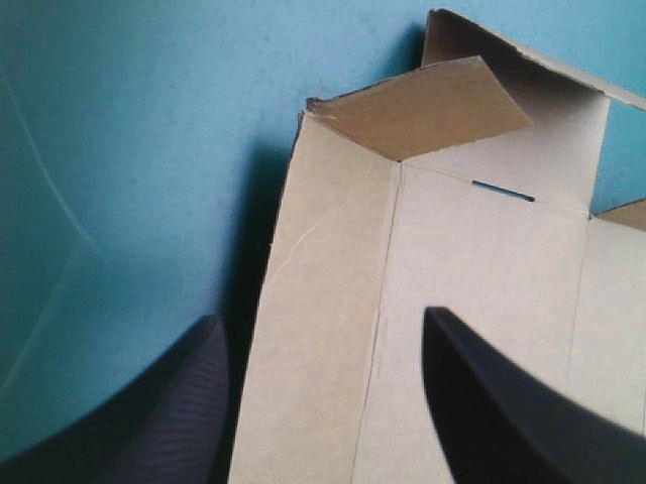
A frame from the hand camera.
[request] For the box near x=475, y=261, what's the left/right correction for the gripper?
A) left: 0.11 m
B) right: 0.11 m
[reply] B
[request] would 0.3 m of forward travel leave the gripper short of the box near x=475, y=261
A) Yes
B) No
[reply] B
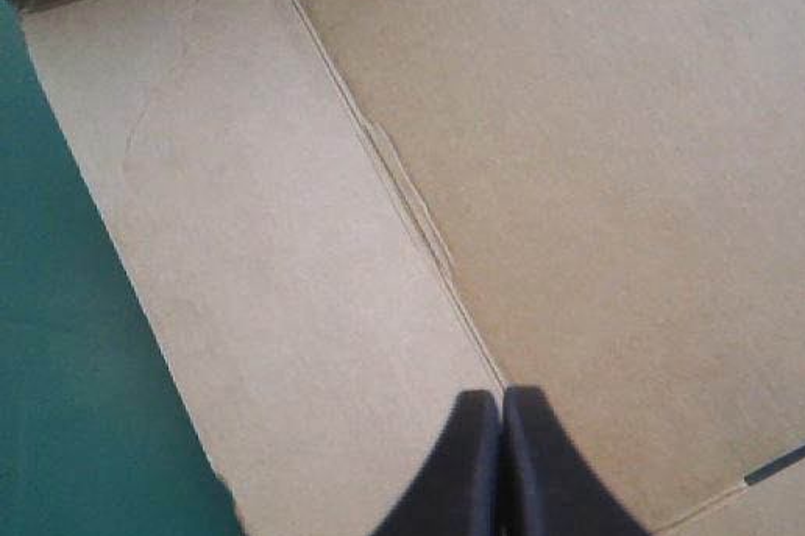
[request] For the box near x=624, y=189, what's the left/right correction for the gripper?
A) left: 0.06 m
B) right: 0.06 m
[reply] B
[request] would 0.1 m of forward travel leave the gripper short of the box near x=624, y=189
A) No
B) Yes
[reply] B
